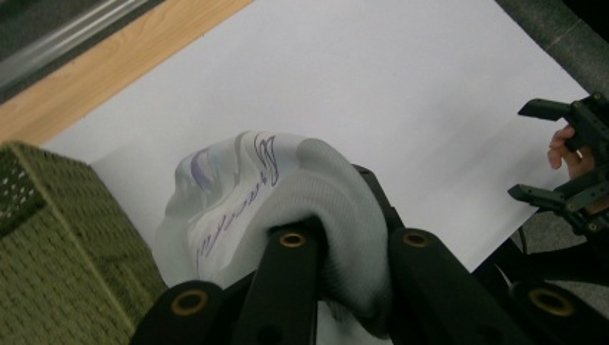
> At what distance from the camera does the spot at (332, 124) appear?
17.3 inches
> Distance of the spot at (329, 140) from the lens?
17.1 inches
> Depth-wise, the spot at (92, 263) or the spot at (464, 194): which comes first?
The spot at (92, 263)
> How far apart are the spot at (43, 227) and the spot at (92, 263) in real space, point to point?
6.9 inches
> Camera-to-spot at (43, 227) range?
15.3 inches
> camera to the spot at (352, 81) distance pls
17.8 inches
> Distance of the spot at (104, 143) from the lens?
16.5 inches
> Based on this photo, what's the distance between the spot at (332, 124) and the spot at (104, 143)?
12.3 inches
